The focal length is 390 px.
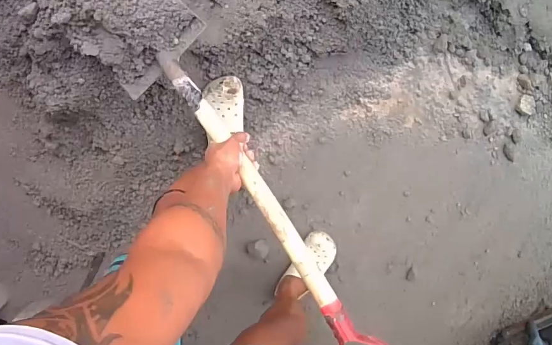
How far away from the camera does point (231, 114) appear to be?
1.084 metres

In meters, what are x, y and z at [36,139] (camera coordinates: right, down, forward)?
(-0.851, -0.122, 1.217)

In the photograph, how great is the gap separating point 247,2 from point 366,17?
1.019ft

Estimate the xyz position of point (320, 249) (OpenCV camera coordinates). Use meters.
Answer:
(0.152, 0.242, 1.249)

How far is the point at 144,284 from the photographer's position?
0.270 meters

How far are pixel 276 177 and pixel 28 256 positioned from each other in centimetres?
108.7

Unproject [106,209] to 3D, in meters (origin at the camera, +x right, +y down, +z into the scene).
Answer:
(-0.559, 0.126, 1.215)

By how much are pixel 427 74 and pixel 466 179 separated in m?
0.365

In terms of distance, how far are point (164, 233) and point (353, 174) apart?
0.931m

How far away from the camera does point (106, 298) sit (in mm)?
249

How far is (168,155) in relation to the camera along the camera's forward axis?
3.878 ft

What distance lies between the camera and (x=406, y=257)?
4.338ft

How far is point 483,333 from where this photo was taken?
1.447 m

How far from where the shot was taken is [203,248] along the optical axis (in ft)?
1.313

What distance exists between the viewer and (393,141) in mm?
1200

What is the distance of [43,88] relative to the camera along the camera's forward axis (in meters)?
0.975

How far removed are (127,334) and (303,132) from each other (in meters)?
0.998
